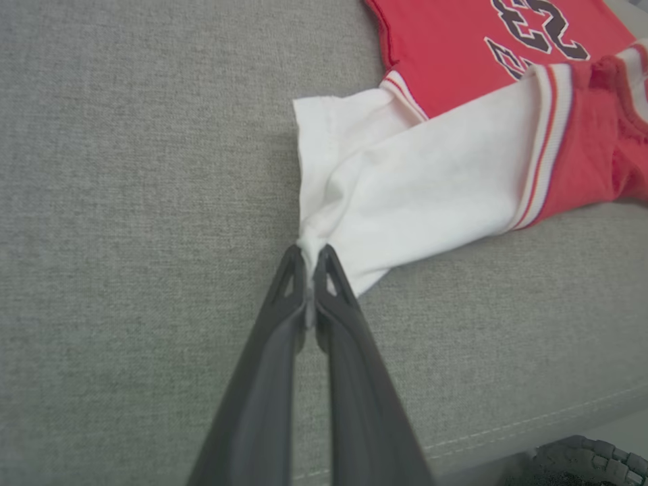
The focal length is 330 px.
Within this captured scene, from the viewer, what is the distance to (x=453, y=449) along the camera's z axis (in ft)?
0.46

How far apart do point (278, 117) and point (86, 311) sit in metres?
0.11

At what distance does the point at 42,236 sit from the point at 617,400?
0.28 meters

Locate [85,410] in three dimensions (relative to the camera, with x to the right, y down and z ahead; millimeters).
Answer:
(-77, 54, 100)

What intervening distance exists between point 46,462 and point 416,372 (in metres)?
0.13

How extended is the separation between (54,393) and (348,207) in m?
0.12

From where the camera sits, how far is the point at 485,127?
0.15 metres

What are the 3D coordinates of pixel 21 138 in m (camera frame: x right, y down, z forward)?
(-0.112, -0.039, 0.109)

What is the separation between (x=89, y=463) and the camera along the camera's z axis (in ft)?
0.32

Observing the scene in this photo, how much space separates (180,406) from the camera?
0.361ft

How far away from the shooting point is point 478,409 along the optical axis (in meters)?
0.15

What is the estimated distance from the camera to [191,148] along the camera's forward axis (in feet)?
0.43

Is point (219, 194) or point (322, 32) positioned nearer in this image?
point (219, 194)

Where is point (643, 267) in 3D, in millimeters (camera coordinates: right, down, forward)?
(196, 15, 210)

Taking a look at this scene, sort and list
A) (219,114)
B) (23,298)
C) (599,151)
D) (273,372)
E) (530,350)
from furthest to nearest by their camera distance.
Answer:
(599,151) → (530,350) → (219,114) → (23,298) → (273,372)

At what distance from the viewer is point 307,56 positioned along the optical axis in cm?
16.6

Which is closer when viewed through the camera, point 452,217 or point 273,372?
point 273,372

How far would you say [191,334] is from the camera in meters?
0.12

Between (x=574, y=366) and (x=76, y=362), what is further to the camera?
(x=574, y=366)

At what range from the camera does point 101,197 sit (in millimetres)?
114

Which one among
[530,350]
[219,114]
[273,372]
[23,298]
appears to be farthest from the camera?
[530,350]

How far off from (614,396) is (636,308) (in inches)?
2.15

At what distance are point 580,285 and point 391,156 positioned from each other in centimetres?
13.6
